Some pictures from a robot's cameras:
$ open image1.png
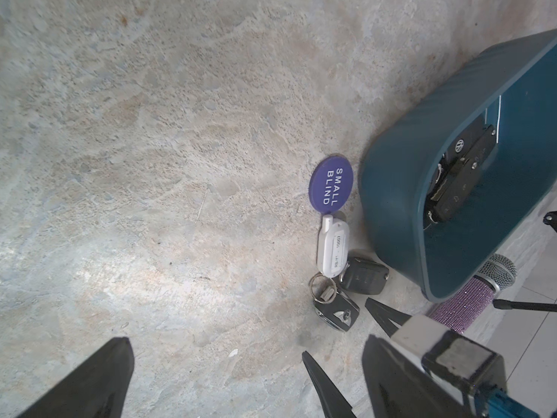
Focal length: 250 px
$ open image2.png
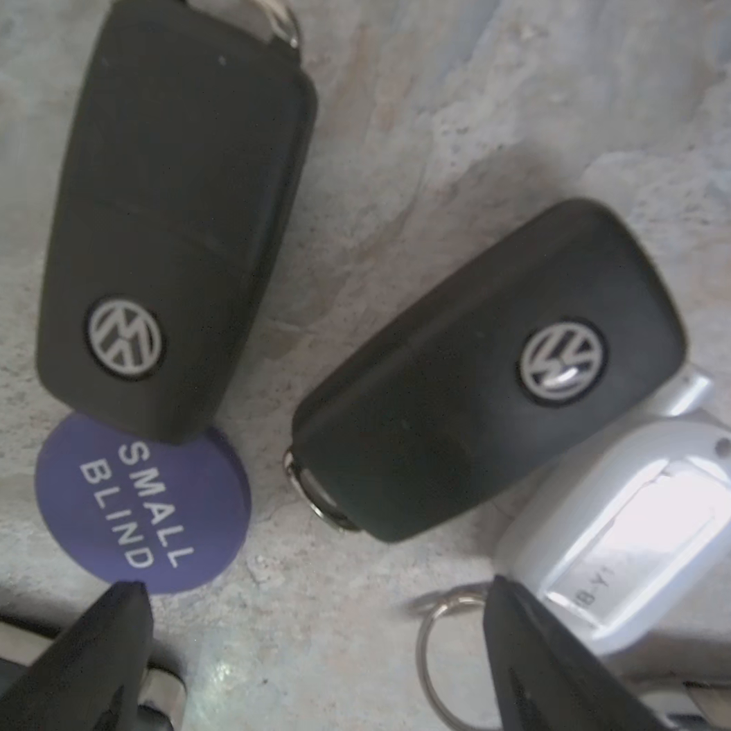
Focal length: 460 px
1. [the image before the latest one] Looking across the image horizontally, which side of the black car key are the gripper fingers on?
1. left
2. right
1
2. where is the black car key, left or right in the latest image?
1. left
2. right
1
